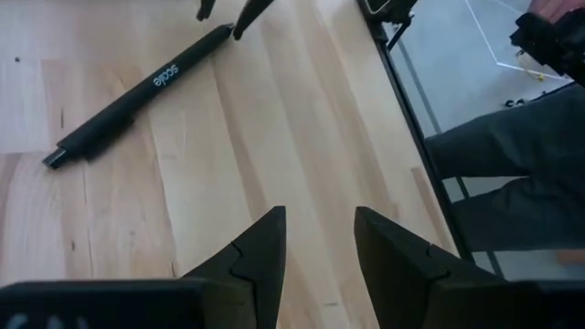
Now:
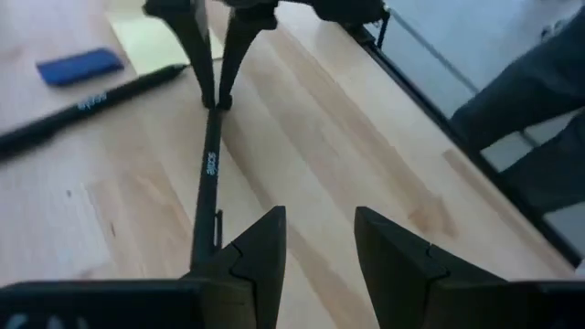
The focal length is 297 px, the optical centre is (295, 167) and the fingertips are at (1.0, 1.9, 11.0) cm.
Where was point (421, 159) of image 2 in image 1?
[393, 166]
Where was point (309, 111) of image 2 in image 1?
[307, 80]
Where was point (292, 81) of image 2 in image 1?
[300, 43]
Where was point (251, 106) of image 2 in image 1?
[255, 48]
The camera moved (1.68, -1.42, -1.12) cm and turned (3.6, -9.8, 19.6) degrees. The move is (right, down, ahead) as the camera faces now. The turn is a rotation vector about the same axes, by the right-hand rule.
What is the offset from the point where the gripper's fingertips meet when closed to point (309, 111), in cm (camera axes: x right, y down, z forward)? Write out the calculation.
Same point in image 1: (307, 80)
Lens distortion: small
With the camera's turn undone = (307, 80) rotated by (-3.6, 9.8, -19.6) degrees = (330, 91)
Disparity in x = 330 − 309 = 21 px
Pixels from centre = 330 − 295 = 35 px
Depth = (focal length × move right − pixels from centre × move ahead) ÷ disparity = (297 × 1.68 − 35 × (-1.12)) ÷ 21 = (498.96 − (-39.2)) ÷ 21 = 538.16 ÷ 21 = 25.6 cm
Right of the camera = (x − centre x) × depth ÷ focal length = (309 − 295) × 25.6 ÷ 297 = 1.2 cm
Down from the camera = (y − centre y) × depth ÷ focal length = (111 − 167) × 25.6 ÷ 297 = -4.8 cm
From the fingertips = (right, down, depth) − fingertips = (1.2, -4.8, 25.6) − (1.0, 1.9, 11.0) = (0.2, -6.7, 14.6) cm
Would the fingertips close on that exact spot? no
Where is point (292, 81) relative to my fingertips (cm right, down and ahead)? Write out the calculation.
Same point in image 1: (300, 43)
Lens distortion: small
With the camera's turn undone = (300, 43) rotated by (-3.6, 9.8, -19.6) degrees = (311, 60)
Disparity in y = 60 − 81 = -21 px
Pixels from centre = 60 − 167 = -107 px
Depth = (focal length × move down − pixels from centre × move ahead) ÷ disparity = (297 × (-1.42) − (-107) × (-1.12)) ÷ (-21) = (-421.74 − 119.84) ÷ (-21) = -541.58 ÷ (-21) = 25.8 cm
Right of the camera = (x − centre x) × depth ÷ focal length = (292 − 295) × 25.8 ÷ 297 = -0.3 cm
Down from the camera = (y − centre y) × depth ÷ focal length = (81 − 167) × 25.8 ÷ 297 = -7.5 cm
From the fingertips = (right, down, depth) − fingertips = (-0.3, -7.5, 25.8) − (1.0, 1.9, 11.0) = (-1.3, -9.4, 14.8) cm
Would the fingertips close on that exact spot? no
